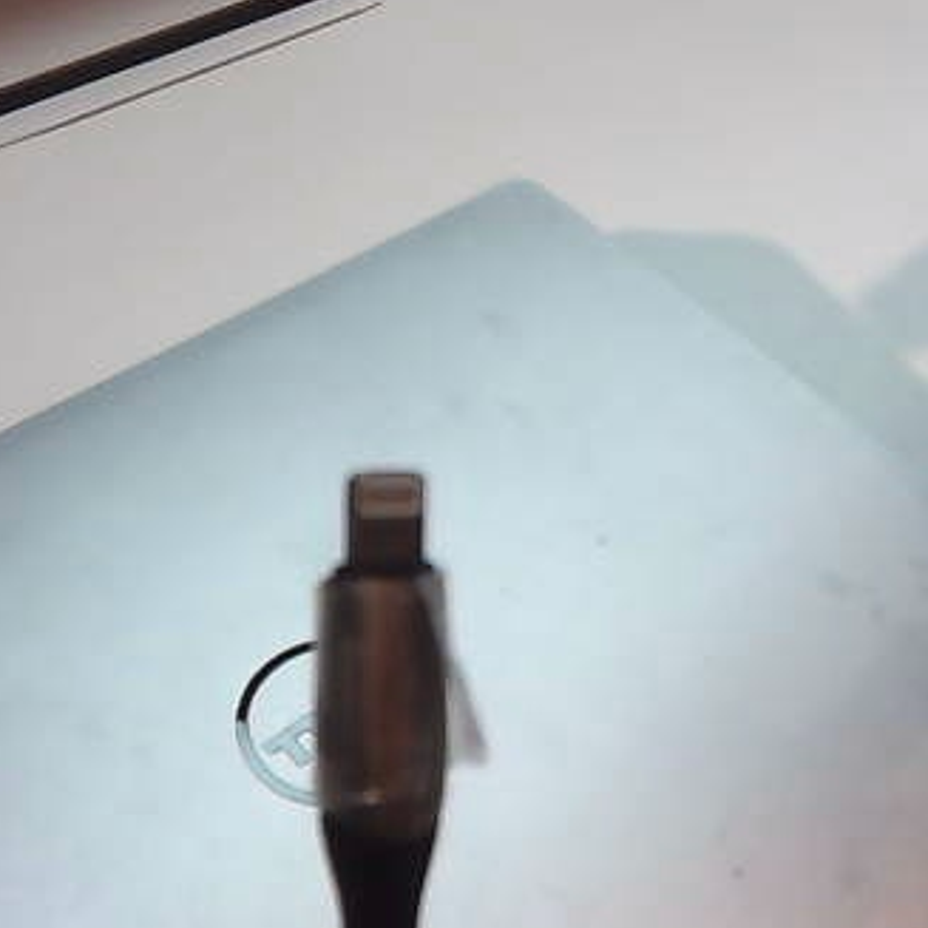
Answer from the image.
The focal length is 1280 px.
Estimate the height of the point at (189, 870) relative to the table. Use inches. Roughly 0.8 in.
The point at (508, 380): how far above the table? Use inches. Roughly 0.8 in.
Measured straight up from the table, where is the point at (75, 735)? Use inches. Roughly 0.8 in.
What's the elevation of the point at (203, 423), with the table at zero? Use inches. Roughly 0.7 in.
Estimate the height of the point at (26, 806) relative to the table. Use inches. Roughly 0.8 in.
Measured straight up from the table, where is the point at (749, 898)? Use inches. Roughly 0.7 in.
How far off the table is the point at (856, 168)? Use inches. Roughly 0.0 in.
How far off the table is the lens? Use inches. Roughly 10.4 in.
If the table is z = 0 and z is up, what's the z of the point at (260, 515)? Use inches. Roughly 0.7 in.
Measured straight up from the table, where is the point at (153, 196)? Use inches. Roughly 0.0 in.
